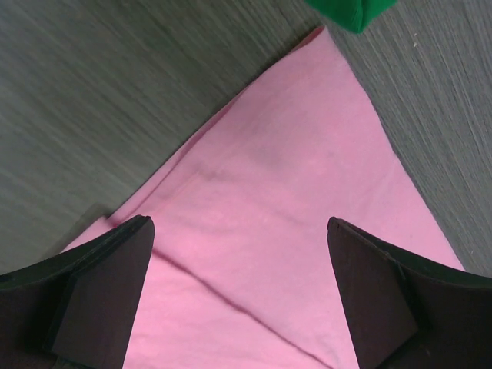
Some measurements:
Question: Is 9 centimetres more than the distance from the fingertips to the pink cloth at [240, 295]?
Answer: No

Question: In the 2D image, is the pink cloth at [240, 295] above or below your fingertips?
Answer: Below

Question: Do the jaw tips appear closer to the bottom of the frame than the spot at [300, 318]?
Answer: No

